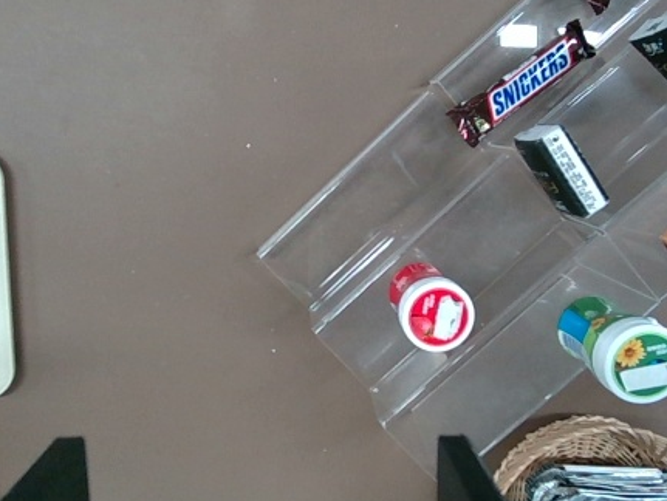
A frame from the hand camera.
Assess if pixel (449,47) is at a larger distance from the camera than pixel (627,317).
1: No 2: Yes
2: Yes
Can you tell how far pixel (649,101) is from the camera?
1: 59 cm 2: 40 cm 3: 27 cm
1: 59 cm
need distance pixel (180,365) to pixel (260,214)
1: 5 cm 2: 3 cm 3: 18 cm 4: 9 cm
3: 18 cm
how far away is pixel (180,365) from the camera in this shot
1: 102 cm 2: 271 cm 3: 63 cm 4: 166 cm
3: 63 cm
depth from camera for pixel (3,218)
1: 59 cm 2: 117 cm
1: 59 cm
